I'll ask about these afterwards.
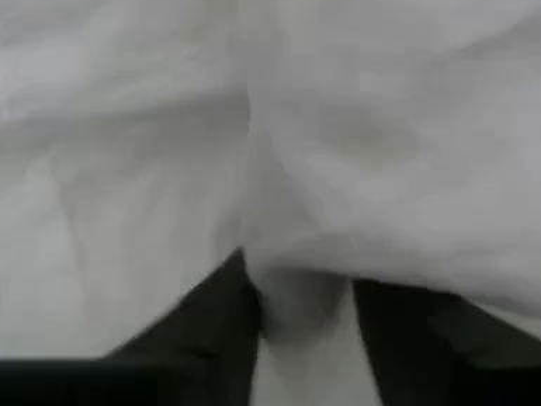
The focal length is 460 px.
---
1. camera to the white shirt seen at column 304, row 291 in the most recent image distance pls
95 millimeters
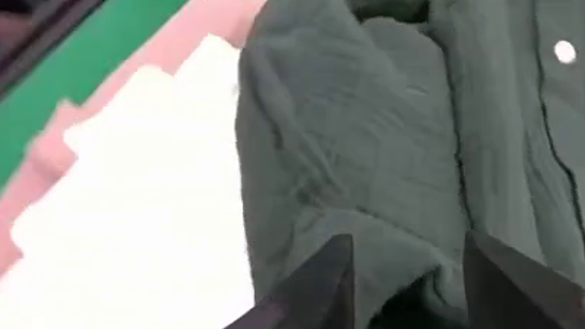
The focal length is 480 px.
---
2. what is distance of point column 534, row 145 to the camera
216 millimeters
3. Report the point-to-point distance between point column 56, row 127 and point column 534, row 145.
235 millimeters
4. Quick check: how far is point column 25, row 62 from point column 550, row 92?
286 millimeters
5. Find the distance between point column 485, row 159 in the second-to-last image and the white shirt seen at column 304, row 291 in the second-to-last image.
44 millimeters
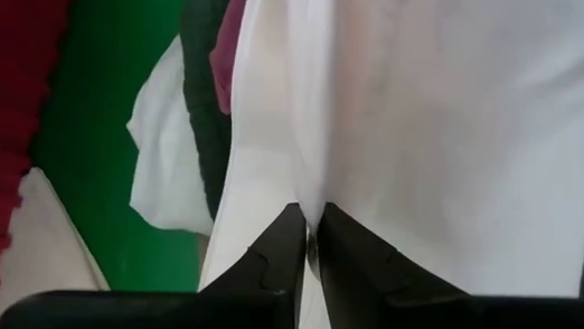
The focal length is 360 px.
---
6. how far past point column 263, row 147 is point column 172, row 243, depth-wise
127 millimeters
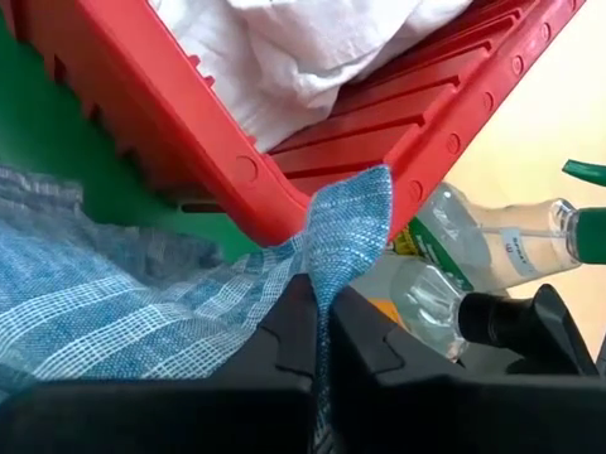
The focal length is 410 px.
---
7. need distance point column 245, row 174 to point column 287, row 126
171 millimeters
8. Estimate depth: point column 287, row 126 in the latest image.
299 millimeters
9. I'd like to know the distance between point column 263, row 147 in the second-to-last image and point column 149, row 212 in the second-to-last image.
87 millimeters
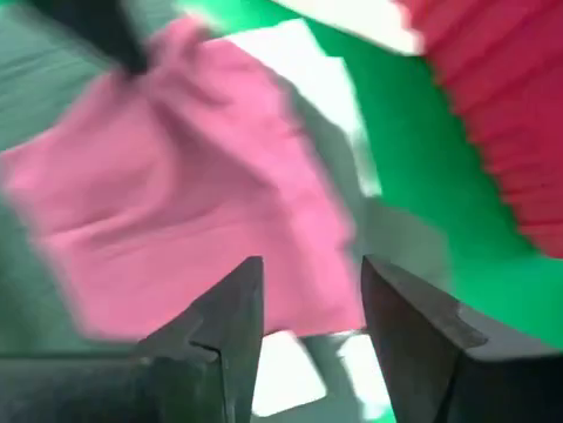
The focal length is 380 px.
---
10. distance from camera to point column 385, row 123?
356 millimeters
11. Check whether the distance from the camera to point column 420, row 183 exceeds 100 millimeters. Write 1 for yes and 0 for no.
1
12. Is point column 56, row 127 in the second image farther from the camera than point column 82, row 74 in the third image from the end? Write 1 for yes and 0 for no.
0
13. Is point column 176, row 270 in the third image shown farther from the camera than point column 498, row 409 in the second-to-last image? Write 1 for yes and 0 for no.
1
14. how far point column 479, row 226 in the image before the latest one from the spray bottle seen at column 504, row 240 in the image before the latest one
21 millimeters
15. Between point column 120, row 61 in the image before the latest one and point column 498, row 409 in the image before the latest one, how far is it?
124 millimeters
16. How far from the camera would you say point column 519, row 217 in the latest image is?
363 millimeters
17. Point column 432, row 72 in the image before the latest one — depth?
235 millimeters
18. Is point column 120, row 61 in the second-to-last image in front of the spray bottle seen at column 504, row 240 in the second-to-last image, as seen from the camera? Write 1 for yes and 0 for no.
1
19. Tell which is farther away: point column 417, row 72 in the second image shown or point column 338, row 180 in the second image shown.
Point column 417, row 72 in the second image shown
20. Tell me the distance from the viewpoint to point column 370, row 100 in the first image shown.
85 millimeters
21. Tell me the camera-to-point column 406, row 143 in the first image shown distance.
85 millimeters
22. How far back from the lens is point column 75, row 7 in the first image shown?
104 millimeters
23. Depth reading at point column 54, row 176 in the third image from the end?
284 millimeters
